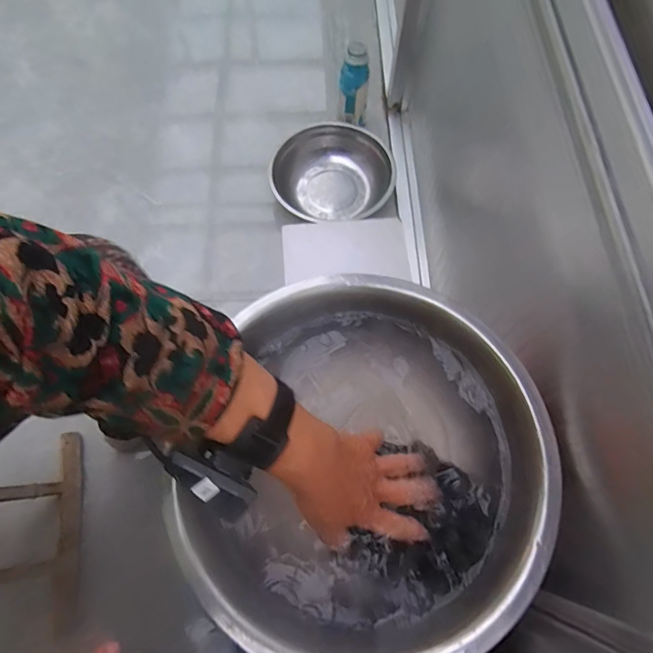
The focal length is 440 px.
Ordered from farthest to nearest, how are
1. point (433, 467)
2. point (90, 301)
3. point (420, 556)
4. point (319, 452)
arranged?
1. point (433, 467)
2. point (420, 556)
3. point (319, 452)
4. point (90, 301)

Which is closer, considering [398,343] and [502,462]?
[502,462]

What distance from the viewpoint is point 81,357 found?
0.725ft

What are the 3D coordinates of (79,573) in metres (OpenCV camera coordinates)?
(-0.380, 0.380, 0.679)

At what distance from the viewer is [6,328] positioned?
0.190m

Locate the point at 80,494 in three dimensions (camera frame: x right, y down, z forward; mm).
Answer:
(-407, 279, 732)

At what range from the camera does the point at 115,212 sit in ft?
3.195

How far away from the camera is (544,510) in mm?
372

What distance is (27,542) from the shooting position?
690mm

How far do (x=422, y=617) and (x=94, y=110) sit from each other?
1212 millimetres

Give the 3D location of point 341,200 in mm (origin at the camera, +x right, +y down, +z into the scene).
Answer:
(34, -286, 1003)

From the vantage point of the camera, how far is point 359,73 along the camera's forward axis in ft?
3.026

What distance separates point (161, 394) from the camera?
0.834ft

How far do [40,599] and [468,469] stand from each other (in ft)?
2.149

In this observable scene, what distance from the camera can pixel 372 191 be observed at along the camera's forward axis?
3.283 ft

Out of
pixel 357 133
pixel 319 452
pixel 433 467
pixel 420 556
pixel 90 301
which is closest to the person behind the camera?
pixel 90 301

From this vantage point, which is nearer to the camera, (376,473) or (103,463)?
(376,473)

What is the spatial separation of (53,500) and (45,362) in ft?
2.119

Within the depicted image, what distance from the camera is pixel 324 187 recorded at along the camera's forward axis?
100.0 cm

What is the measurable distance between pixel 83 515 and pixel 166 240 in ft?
1.878

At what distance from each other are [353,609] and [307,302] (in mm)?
286

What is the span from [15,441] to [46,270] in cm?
73.7

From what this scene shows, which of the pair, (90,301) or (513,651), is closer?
(90,301)
